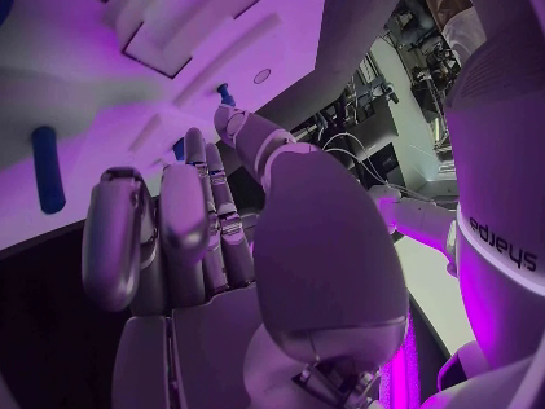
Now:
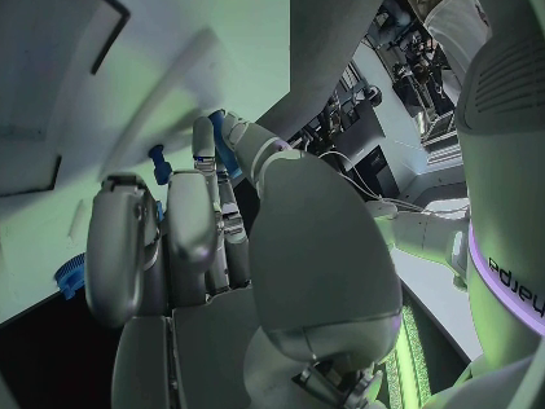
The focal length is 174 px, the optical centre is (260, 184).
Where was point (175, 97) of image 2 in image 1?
[246, 51]
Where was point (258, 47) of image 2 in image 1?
[298, 30]
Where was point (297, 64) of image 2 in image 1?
[321, 47]
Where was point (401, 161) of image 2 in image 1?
[413, 165]
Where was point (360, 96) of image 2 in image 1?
[377, 92]
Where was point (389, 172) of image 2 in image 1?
[399, 173]
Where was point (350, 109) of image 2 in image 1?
[366, 103]
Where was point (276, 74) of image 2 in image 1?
[306, 52]
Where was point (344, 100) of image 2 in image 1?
[361, 93]
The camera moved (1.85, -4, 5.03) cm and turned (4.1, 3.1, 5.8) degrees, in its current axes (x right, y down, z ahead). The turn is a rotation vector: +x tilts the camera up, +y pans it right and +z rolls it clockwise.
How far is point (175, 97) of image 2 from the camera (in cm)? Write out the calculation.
Match in image 1: (246, 51)
Lens distortion: too large to triangulate
Estimated depth ≈ 8.4 cm
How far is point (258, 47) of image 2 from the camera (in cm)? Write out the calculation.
Match in image 1: (298, 30)
Lens distortion: too large to triangulate
Estimated depth ≈ 10.4 cm
